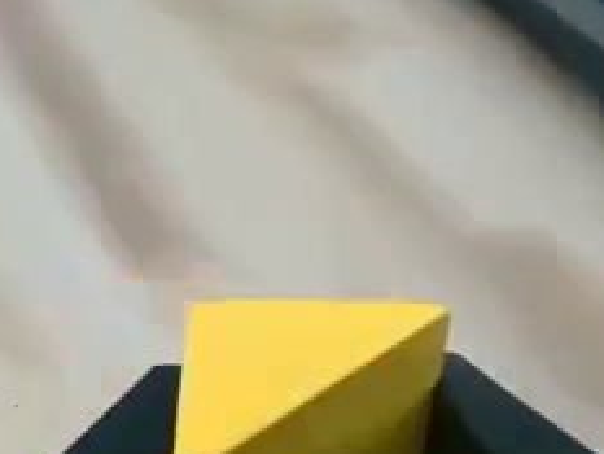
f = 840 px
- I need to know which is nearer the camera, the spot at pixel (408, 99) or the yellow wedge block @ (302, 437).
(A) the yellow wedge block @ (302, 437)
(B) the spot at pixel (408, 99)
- (A) the yellow wedge block @ (302, 437)
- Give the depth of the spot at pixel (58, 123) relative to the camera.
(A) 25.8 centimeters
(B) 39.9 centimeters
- (B) 39.9 centimeters
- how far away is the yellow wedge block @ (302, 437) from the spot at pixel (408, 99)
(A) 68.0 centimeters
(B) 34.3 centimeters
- (B) 34.3 centimeters
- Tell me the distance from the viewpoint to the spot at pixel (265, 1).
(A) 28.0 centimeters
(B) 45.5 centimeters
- (B) 45.5 centimeters
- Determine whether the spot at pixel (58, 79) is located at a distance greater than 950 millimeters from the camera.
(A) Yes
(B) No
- (B) No
